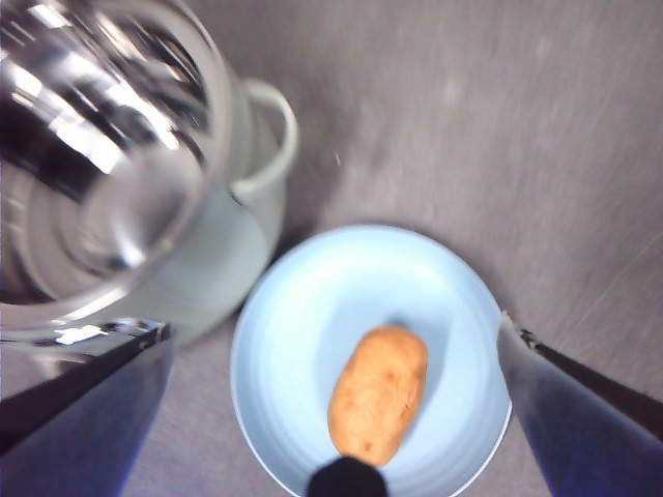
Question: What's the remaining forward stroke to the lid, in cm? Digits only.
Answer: 28.1

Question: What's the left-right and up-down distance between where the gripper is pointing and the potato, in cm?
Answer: right by 2.5 / down by 12.1

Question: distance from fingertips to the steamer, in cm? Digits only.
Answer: 19.7

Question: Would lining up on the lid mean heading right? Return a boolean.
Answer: False

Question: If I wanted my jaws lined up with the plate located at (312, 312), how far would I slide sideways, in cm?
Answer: left by 2.1

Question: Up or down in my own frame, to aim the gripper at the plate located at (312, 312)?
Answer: down

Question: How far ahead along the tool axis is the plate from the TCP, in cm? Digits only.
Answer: 21.1

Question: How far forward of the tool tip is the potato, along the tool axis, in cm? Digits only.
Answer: 12.6

